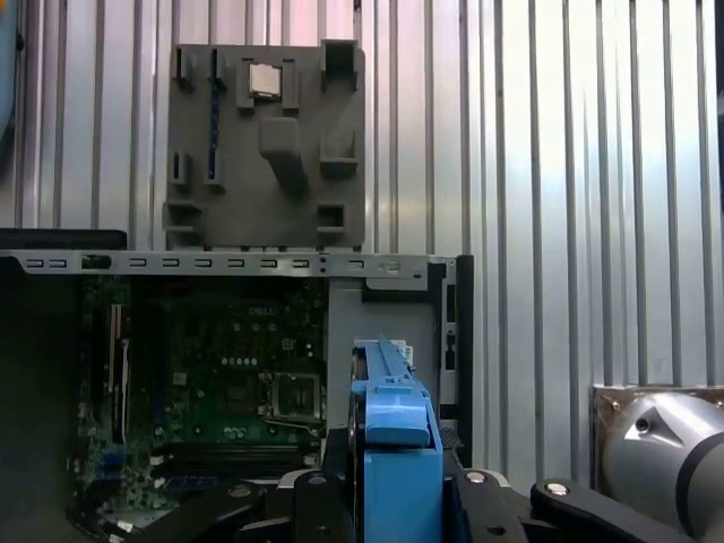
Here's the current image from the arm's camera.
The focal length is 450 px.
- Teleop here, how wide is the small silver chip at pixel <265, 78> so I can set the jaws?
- About 3.3 cm.
